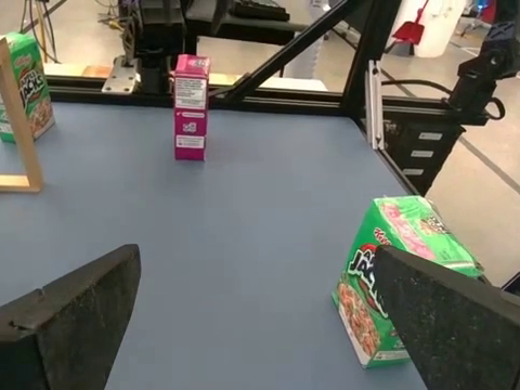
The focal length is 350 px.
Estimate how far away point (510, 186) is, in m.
2.184
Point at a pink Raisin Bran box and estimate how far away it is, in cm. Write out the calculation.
Position in the image: (192, 74)
Opposite edges: (188, 159), (192, 55)
Apparent size = sqrt((192 - 188)^2 + (159 - 55)^2) = 104 px
Actual size ≈ 13.5 cm
Distance from the camera = focal length * actual size / apparent size = 350 * 13.5 / 104 = 45.4 cm
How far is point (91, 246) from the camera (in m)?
0.355
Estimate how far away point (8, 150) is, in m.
0.467
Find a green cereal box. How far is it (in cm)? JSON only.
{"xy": [403, 225], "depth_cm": 23.5}
